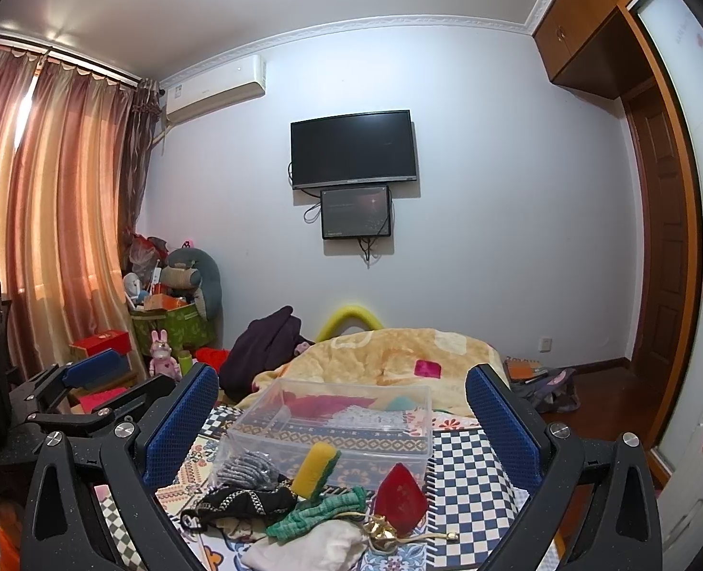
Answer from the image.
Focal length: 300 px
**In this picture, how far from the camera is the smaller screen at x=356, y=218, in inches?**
64.2 in

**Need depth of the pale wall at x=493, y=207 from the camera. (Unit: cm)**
155.9 cm

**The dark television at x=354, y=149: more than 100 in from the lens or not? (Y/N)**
N

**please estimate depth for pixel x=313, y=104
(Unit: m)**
1.635 m

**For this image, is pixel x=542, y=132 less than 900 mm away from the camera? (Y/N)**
N

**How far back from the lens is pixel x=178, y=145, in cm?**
183.5 cm

